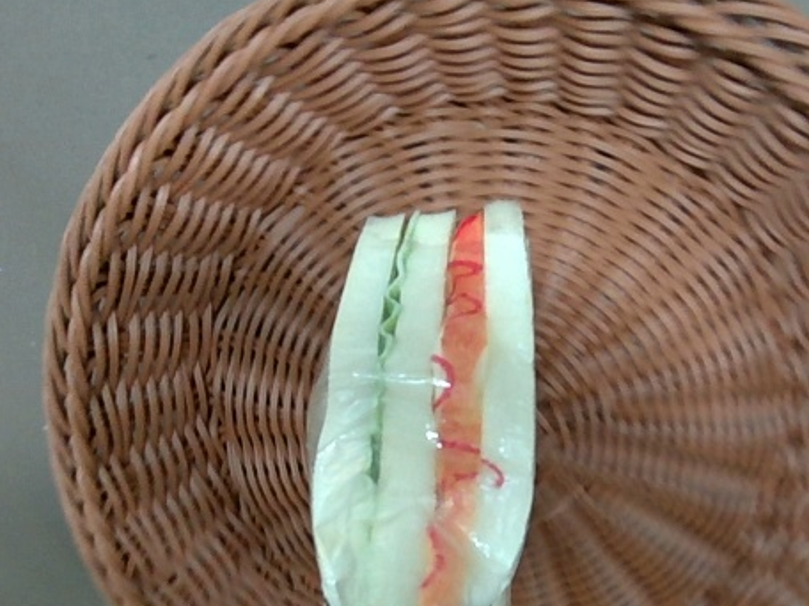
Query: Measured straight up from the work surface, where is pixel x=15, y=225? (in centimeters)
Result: 0 centimetres
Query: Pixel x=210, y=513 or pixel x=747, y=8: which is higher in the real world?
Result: pixel x=747, y=8
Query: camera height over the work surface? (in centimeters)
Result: 26 centimetres
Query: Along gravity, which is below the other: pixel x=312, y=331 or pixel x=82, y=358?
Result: pixel x=312, y=331
